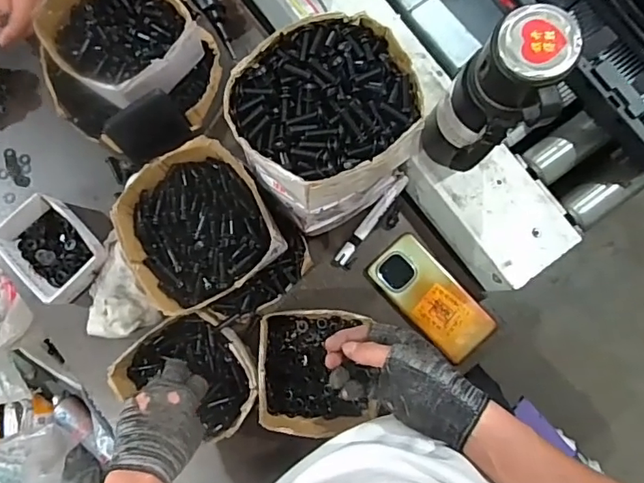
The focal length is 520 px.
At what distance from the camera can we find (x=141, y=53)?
588 mm

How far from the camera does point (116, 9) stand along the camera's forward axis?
0.600m

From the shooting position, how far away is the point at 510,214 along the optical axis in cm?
63.5

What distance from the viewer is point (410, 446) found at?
0.488 metres

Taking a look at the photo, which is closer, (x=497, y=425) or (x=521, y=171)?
(x=497, y=425)

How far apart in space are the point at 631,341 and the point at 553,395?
9.12 inches

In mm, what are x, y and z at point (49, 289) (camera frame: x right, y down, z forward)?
(-344, 60, 629)

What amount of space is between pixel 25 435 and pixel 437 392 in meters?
1.151

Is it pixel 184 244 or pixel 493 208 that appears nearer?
pixel 184 244

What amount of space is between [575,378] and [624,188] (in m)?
0.906

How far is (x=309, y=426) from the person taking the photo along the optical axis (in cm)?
62.5

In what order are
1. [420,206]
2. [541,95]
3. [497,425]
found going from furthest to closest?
1. [420,206]
2. [497,425]
3. [541,95]

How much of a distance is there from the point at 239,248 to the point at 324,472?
23.4 cm

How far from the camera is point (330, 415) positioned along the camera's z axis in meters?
0.644

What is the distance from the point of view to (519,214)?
63.5 cm

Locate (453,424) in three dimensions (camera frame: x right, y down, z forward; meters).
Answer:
(0.114, 0.159, 0.460)

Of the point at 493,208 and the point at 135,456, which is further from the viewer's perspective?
the point at 493,208

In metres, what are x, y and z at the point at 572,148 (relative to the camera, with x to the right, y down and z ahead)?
(0.295, -0.110, 0.638)

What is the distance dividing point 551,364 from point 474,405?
41.35 inches

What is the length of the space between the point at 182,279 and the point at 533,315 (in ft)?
3.592

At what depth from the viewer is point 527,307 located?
138.5 cm

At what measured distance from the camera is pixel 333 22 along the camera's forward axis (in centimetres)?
45.7

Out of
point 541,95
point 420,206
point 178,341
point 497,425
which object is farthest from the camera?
point 420,206
